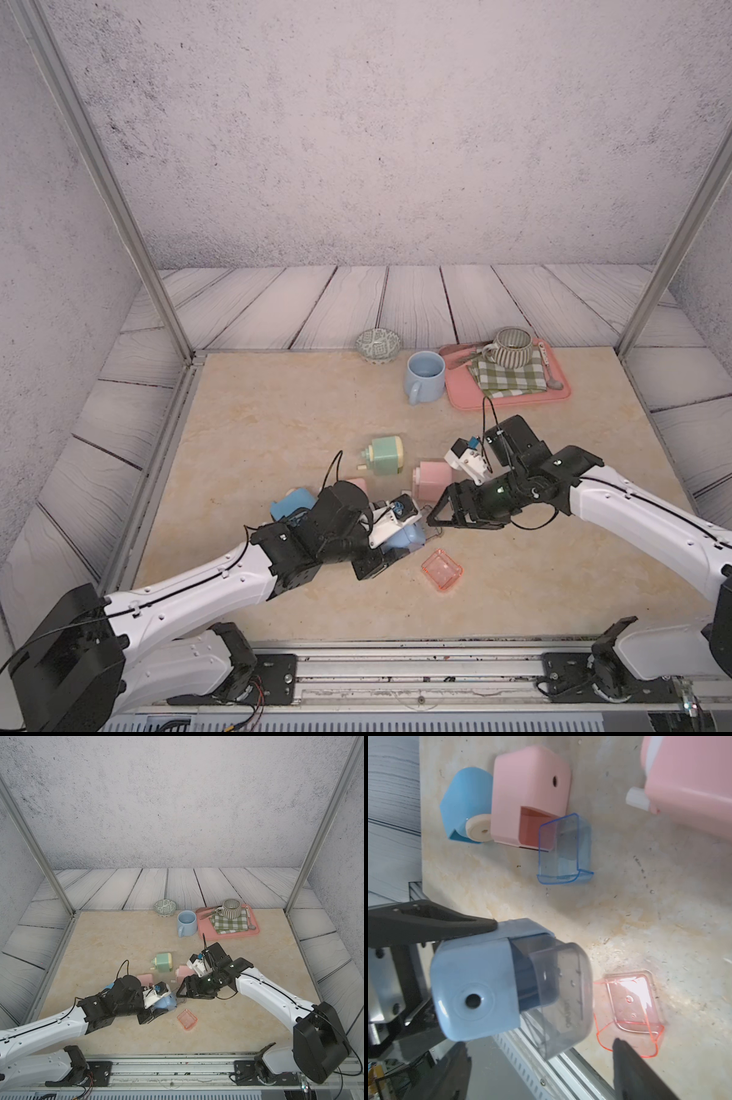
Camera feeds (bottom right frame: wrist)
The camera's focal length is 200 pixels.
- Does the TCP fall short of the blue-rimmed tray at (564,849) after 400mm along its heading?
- nope
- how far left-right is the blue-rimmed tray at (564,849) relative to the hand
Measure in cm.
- Roughly 2.2cm to the right for the blue-rimmed tray at (564,849).
